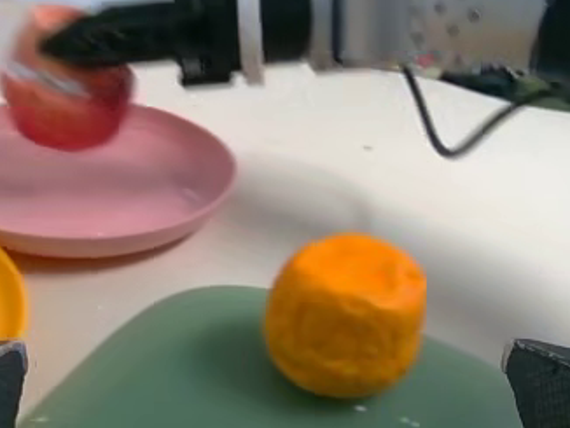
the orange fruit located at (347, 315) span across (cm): 6
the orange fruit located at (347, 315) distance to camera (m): 0.26
